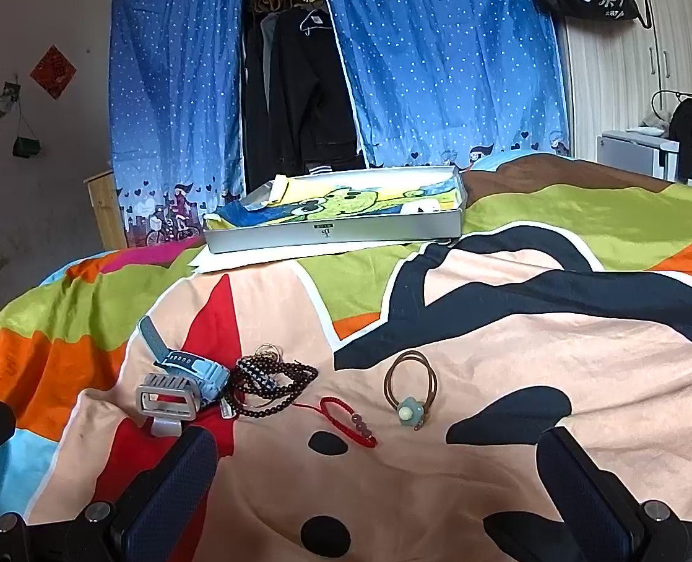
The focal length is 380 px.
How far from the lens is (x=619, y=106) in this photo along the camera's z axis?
0.920m

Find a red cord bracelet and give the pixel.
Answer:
(350, 423)

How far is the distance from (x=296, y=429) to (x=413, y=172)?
1.623 ft

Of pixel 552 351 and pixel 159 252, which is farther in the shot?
pixel 159 252

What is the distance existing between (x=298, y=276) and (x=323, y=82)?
946mm

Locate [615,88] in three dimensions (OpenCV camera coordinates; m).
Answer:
(0.857, -0.671, 0.899)

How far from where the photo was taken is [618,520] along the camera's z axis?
5.1cm

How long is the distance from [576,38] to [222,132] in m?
1.208

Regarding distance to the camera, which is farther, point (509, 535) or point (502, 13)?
point (502, 13)

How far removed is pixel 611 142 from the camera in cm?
89.6

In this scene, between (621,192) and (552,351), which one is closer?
(552,351)

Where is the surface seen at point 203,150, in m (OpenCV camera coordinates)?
(-0.504, -0.466, 1.219)

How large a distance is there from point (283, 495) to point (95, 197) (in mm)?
1935

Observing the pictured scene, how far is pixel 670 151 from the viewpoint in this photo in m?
0.619

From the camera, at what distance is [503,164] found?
0.641m

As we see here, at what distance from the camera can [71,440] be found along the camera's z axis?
0.271m

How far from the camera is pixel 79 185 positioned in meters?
2.098

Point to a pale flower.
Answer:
(410,389)

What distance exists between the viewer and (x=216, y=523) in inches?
7.21
